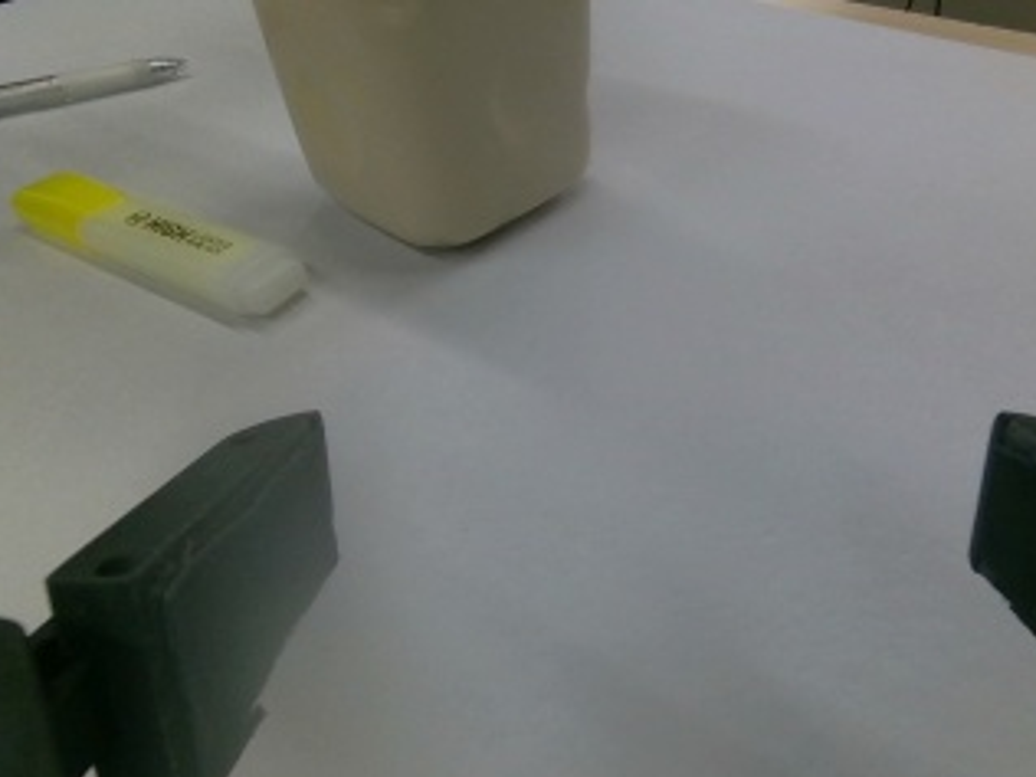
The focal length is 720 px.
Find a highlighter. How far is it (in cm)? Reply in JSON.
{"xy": [211, 270], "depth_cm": 20.7}
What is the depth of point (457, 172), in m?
0.21
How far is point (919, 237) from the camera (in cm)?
23.0
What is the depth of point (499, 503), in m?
0.16
